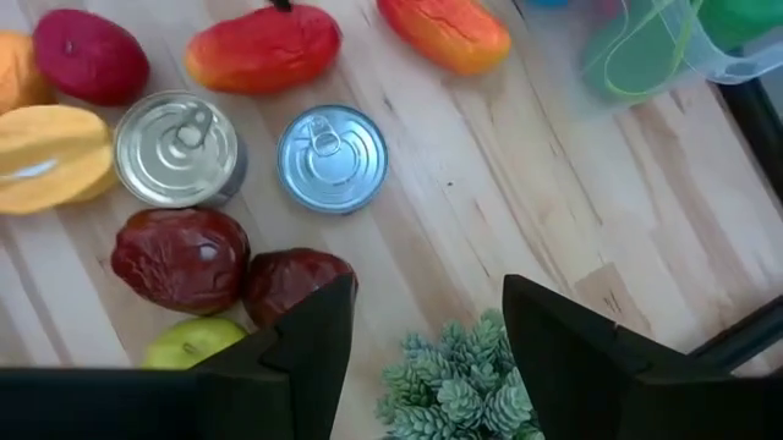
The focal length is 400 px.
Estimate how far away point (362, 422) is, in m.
0.321
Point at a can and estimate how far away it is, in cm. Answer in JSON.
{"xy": [180, 153], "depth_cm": 28.9}
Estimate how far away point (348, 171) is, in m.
0.309
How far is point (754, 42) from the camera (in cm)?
25.2
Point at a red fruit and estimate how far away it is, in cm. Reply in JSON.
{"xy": [91, 60], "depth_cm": 27.5}
